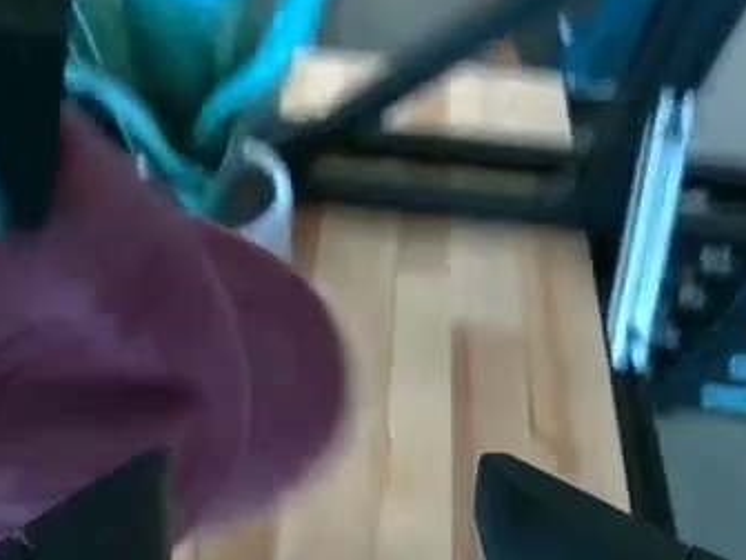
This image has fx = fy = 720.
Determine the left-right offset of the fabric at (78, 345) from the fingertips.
That's 5.5 cm left.
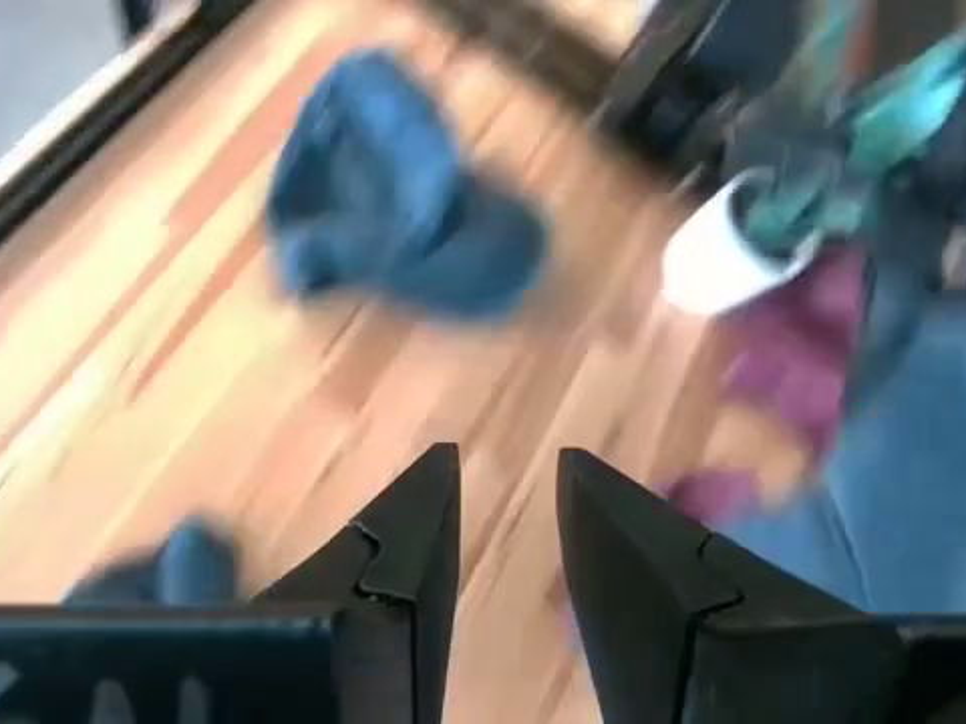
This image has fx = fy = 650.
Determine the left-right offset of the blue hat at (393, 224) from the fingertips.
That's 6.4 cm left.
